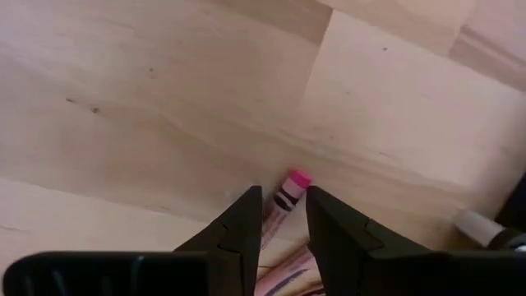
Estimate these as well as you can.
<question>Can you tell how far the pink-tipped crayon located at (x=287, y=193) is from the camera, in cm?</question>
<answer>I'd say 10.8 centimetres.</answer>
